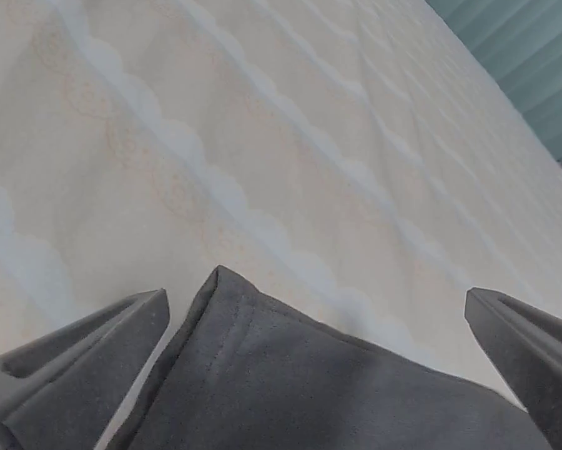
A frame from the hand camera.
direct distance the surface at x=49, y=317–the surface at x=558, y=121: 1.751 meters
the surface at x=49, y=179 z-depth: 0.103 meters
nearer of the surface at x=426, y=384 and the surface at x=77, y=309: the surface at x=77, y=309
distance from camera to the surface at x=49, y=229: 0.099 meters
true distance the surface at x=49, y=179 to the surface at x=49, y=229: 0.018 meters
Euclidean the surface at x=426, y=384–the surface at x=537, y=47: 1.474 meters
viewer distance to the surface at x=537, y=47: 0.945 meters
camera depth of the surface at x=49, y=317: 0.091 meters
